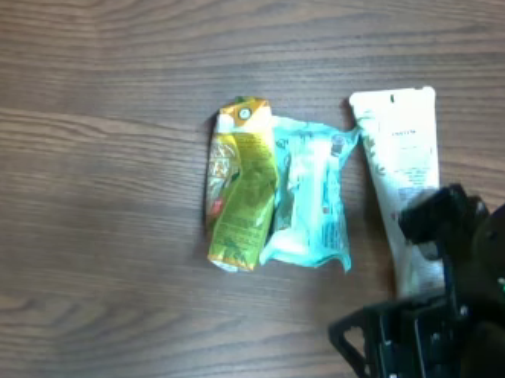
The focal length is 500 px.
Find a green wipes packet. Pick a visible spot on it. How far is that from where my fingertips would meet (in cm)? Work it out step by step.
Where the fingertips would meet: at (189, 352), depth: about 9.5 cm
Green wipes packet: at (312, 147), depth: about 40.2 cm
Ahead = object depth - fingertip depth = 40.2 - 9.5 = 30.7 cm
Right of the fingertips: about 9.6 cm
Down from the fingertips: about -5.8 cm
Straight-line distance = sqrt(ahead^2 + right^2 + down^2) = sqrt(30.7^2 + 9.6^2 + (-5.8)^2) = 32.7 cm
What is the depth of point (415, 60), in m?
0.45
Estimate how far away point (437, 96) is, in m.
0.45
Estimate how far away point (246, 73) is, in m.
0.44
